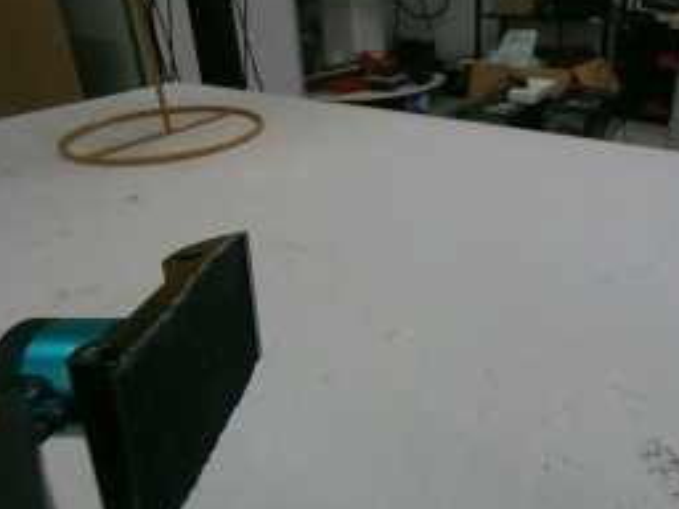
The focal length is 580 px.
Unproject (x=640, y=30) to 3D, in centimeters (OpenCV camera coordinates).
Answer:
(132.8, -99.4, 235.6)

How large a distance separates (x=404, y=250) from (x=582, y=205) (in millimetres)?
111

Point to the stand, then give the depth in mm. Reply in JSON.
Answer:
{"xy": [163, 125], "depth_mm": 528}

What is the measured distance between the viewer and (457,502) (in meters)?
0.15

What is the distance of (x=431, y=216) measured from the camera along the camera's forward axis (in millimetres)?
314

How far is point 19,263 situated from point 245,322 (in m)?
0.25

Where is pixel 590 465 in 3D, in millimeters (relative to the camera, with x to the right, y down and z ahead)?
(72, 61, 157)

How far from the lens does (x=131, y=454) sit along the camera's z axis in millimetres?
69

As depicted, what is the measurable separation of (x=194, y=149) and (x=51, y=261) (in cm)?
16.2

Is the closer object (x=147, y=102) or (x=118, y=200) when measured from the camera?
(x=118, y=200)

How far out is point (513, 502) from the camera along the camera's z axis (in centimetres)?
15.0

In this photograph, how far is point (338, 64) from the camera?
9.337 ft

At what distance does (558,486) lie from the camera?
15.3cm

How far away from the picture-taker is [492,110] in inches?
62.66

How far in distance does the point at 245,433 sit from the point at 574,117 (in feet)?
5.43

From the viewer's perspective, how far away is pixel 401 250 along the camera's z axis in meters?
0.28

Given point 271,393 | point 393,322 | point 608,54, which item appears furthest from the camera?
point 608,54

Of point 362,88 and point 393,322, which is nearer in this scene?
point 393,322
